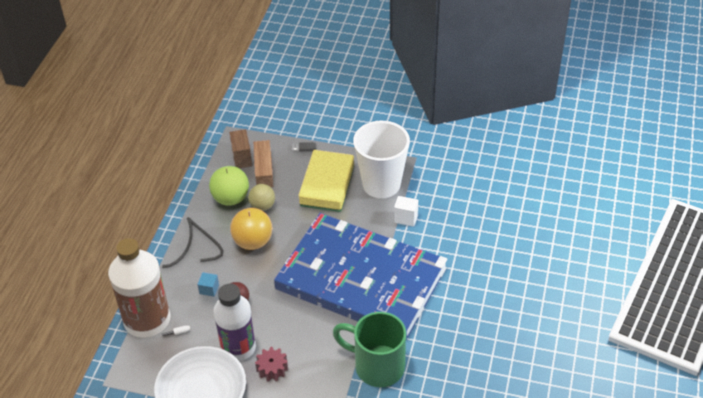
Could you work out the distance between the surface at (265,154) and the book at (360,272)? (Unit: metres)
about 0.29 m
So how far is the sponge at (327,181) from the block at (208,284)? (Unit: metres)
about 0.27 m
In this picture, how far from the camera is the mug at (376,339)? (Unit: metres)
about 1.52 m
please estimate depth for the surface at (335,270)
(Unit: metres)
about 1.61 m
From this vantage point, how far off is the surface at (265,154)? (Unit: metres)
about 1.77 m
